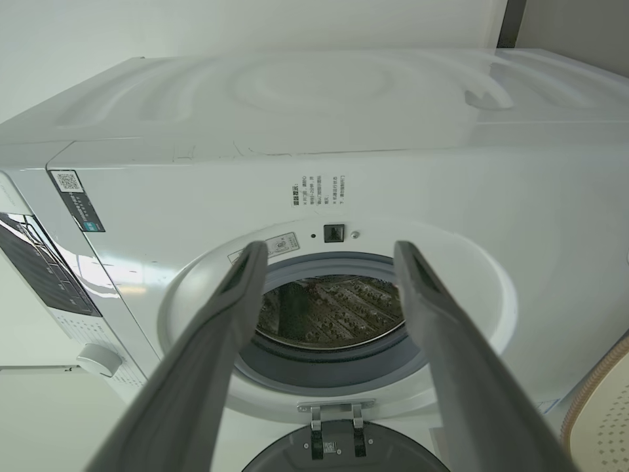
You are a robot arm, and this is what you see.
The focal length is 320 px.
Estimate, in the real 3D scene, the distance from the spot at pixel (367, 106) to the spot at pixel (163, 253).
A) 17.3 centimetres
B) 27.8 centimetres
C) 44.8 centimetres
B
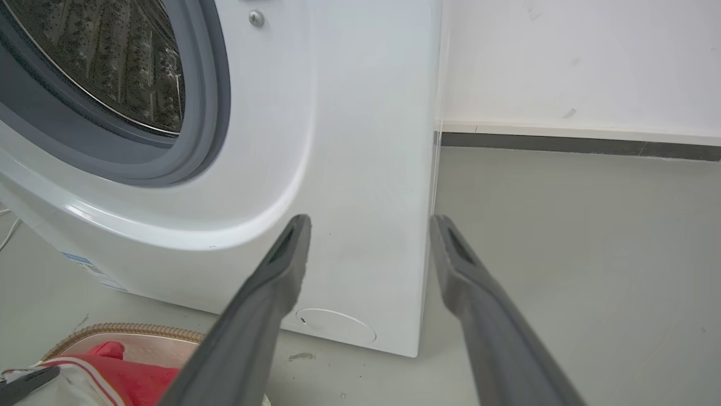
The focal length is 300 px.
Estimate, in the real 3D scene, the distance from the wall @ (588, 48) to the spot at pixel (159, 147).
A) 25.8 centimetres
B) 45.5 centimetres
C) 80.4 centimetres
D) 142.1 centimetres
C
